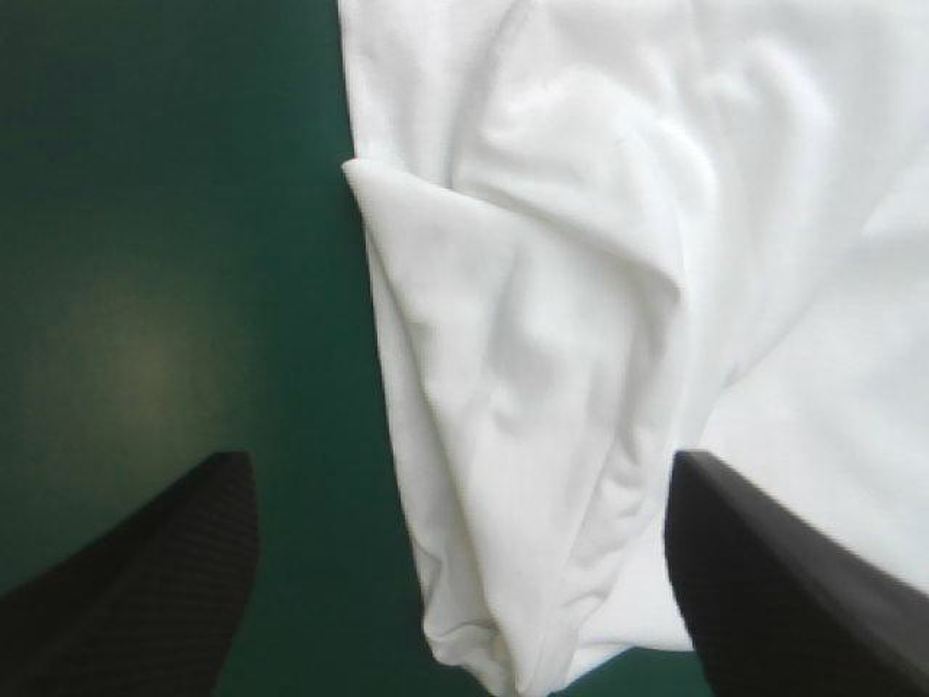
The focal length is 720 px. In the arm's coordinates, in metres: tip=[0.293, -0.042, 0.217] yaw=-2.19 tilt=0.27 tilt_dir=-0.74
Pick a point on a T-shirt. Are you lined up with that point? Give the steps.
T-shirt: pixel (581, 333)
Going straight down, the gripper lands at: (451, 371)
Gap right in the picture ≈ 0.046 m
Gap up in the picture ≈ 0.011 m
Picture right, in the arm's axes = (cos(yaw), sin(yaw)) = (cos(-2.19), sin(-2.19)) = (-0.580, -0.814)
Picture up, in the arm's axes = (-sin(yaw), cos(yaw)) = (0.814, -0.580)
Move = gap right * picture right + gap up * picture up = 0.046 * (-0.580, -0.814) + 0.011 * (0.814, -0.580) = (-0.018, -0.044) m
New position = tip + move = (0.293, -0.042) + (-0.018, -0.044) = (0.275, -0.086) m
Distance to move = sqrt((-0.018)^2 + (-0.044)^2) = 0.048 m
Lined up (within 0.02 m)? 0.048 >= 0.02, so no
